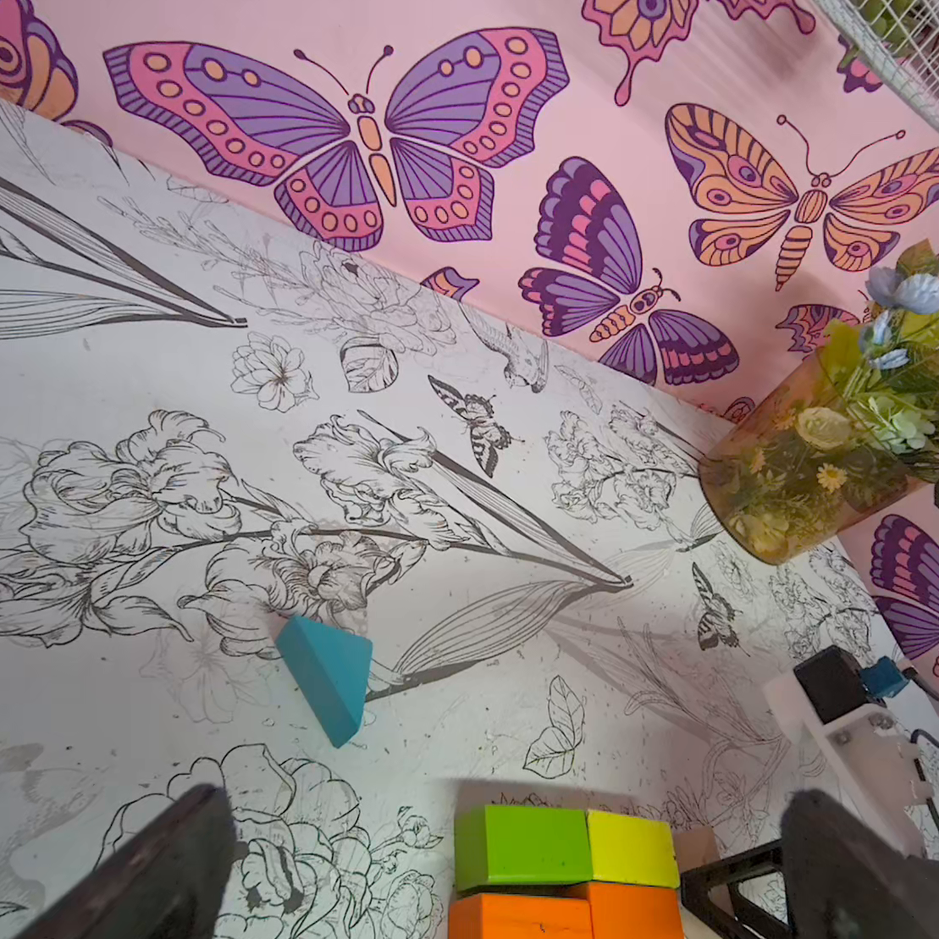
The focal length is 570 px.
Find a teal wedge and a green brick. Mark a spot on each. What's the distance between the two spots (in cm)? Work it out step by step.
Teal wedge: pixel (328, 678), depth ~ 26.0 cm
Green brick: pixel (522, 845), depth ~ 26.7 cm
Gap in the image plane ~ 11.6 cm
Depth gap = 26.7 - 26.0 = 0.7 cm
Distance = sqrt(gap in the image plane**2 + depth gap**2) = sqrt(11.6**2 + 0.7**2) = 11.6 cm
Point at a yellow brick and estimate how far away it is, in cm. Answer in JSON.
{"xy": [632, 849], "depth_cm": 29.9}
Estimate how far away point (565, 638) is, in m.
0.396
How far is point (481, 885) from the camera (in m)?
0.256
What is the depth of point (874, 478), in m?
0.547
